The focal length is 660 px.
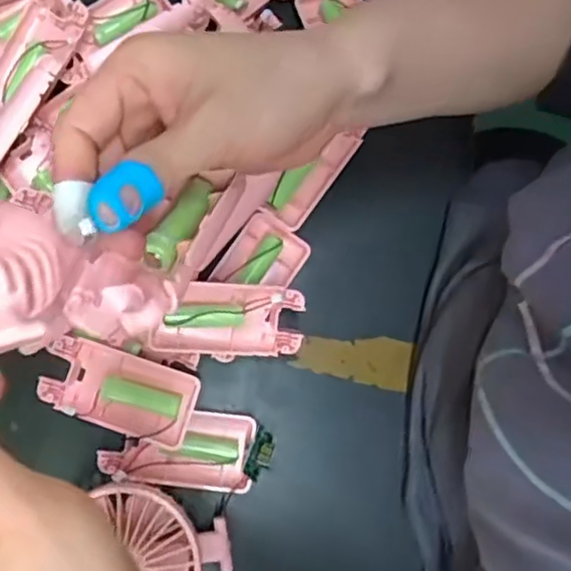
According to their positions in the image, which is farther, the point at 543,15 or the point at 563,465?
the point at 543,15

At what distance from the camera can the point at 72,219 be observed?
0.735 ft

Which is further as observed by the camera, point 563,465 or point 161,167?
point 563,465

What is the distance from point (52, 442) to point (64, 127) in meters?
0.27

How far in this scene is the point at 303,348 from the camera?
44.1 cm

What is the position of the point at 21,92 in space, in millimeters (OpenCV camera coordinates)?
(-165, -120, 389)

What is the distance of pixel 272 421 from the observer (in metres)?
0.44

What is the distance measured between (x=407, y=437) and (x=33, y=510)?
27.7cm

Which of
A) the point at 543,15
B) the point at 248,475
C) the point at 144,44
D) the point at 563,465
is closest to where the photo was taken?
the point at 144,44

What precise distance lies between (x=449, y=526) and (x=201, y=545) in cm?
14.7

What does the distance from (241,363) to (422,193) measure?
0.16m

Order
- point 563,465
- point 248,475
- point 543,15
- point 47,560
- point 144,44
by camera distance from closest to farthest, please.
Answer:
point 47,560 → point 144,44 → point 563,465 → point 543,15 → point 248,475

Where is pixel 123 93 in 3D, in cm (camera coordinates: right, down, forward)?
(-6.0, -7.1, 23.6)

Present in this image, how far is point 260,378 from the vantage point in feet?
1.44

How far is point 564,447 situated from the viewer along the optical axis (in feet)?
0.95

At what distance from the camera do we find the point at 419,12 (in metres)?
0.28

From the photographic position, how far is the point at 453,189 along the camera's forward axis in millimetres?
436

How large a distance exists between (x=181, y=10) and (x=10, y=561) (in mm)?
345

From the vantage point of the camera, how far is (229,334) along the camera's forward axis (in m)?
0.42

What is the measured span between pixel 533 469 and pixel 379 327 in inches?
6.38

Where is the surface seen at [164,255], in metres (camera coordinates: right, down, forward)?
(-0.047, -0.012, 0.252)

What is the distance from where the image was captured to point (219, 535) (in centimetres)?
40.1

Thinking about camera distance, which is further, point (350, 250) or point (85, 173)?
point (350, 250)
